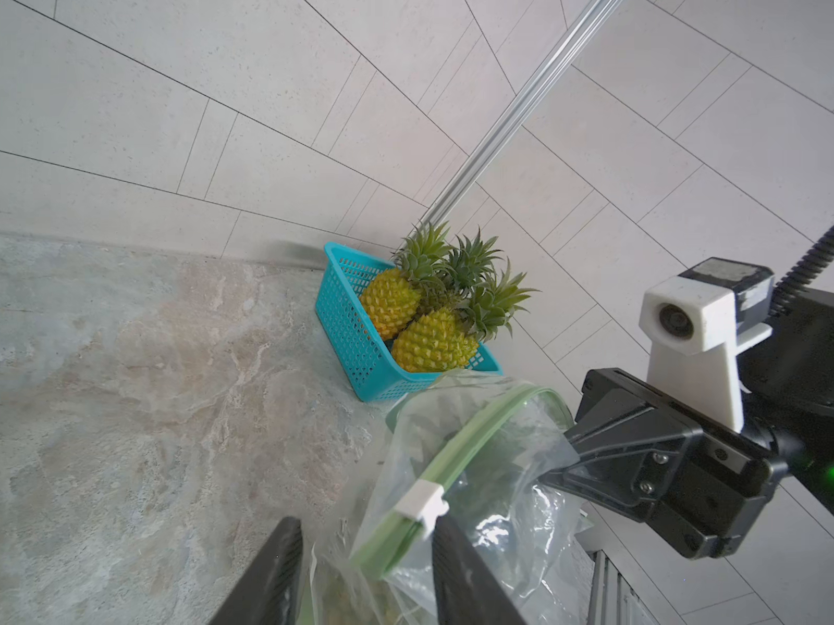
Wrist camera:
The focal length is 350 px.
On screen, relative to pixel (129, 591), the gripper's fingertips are higher.
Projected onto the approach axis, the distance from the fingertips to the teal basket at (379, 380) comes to 33.7 centimetres.
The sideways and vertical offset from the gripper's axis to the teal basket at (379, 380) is 1.2 centimetres to the right and 19.3 centimetres down.
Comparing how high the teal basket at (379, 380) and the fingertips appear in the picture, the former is higher.
